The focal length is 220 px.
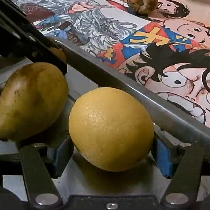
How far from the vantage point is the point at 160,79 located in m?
0.243

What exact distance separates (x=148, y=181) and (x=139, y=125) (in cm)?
6.0

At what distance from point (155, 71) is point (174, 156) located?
16.8 cm

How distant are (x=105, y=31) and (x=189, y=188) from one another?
11.00 inches

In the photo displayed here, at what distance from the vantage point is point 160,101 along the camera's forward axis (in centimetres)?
20.0

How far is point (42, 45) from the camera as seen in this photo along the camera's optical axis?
188 millimetres

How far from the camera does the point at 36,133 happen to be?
168mm

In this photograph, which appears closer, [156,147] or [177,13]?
[156,147]

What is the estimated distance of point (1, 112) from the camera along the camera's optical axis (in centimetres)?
15.6

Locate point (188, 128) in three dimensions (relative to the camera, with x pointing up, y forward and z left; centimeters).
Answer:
(-2.1, 18.0, -7.1)

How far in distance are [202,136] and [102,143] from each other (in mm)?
99

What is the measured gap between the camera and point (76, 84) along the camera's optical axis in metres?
0.229

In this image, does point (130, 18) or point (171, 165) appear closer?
point (171, 165)

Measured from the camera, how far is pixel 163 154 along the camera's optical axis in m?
0.111

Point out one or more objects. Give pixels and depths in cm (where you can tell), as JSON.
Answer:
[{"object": "lemon", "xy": [111, 129], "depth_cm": 12.0}, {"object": "metal tray", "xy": [139, 97]}]

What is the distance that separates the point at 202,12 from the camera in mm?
384

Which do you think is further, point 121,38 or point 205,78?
point 121,38

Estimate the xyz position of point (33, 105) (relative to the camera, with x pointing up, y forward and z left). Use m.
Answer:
(-0.001, 0.157, 0.052)
